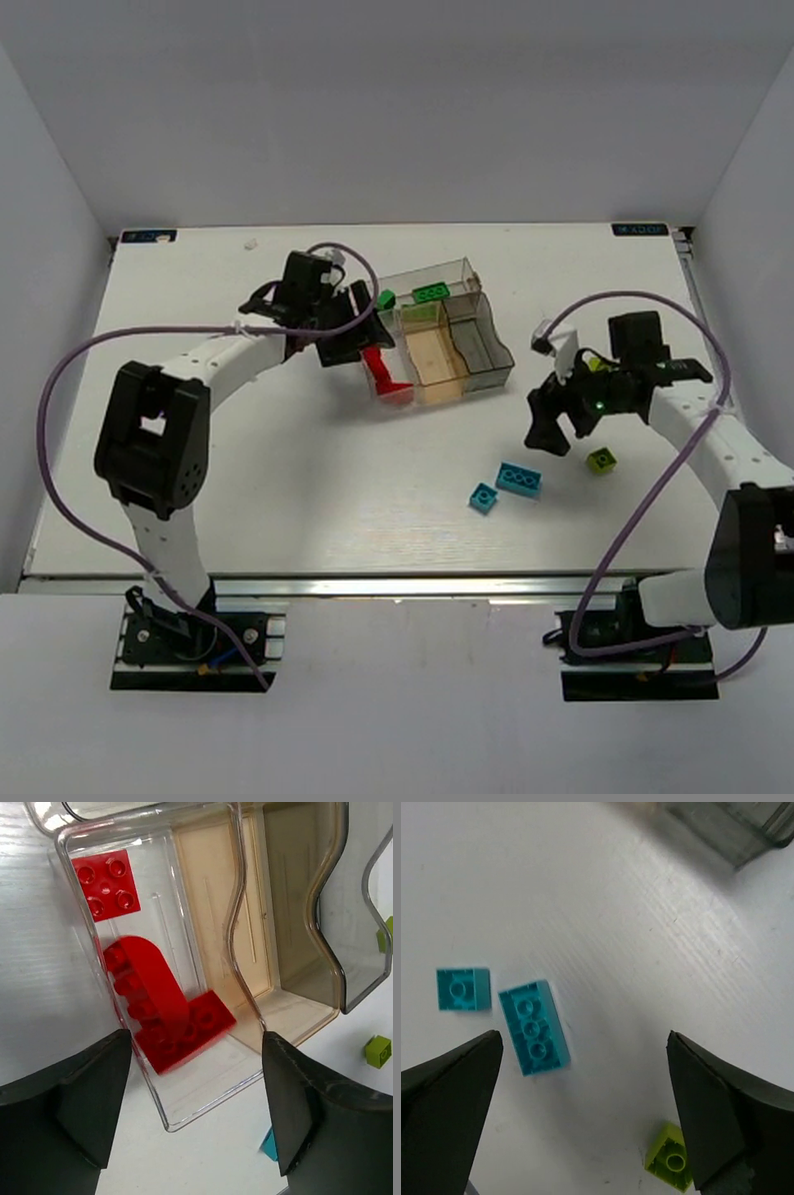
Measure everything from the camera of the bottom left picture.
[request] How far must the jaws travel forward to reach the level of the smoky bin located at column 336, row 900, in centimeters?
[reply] In the gripper's forward direction, the gap from the tips to the smoky bin located at column 336, row 900 measures 17.5 cm.
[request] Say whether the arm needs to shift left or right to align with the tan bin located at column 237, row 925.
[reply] Horizontally, the tan bin located at column 237, row 925 is offset from the gripper to the right.
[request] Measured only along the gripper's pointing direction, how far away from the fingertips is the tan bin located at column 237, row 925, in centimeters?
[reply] Along the gripper's pointing direction, the tan bin located at column 237, row 925 lies ahead of the fingertips by 12.3 cm.
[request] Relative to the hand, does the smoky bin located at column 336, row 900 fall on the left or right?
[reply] Compared with the jaws, the smoky bin located at column 336, row 900 is off to the right.
